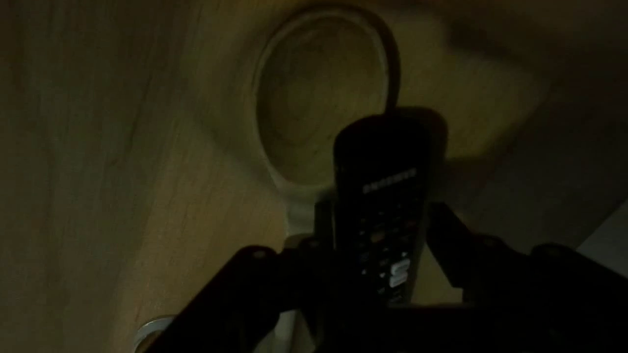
Distance of the pale wooden spoon at (321, 98) from the lens?
=> About 153 millimetres.
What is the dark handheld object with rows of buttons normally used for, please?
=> Controlling an electronic device remotely
How far is the black remote at (380, 196) from where the picture was taken?
=> About 163 millimetres.
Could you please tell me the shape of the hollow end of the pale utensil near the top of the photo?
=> Rounded, like an oval
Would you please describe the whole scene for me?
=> In a dimly lit view, a black remote control lies partly over a pale spoon or ladle on a wood-toned surface. The dark fingers of a gripper reach in from the bottom on either side of the remote. Part of a rounded, shiny-rimmed object shows at the lower left edge.
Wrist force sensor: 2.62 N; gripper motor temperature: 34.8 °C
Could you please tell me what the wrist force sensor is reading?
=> The wrist force sensor is reading 2.62 N.
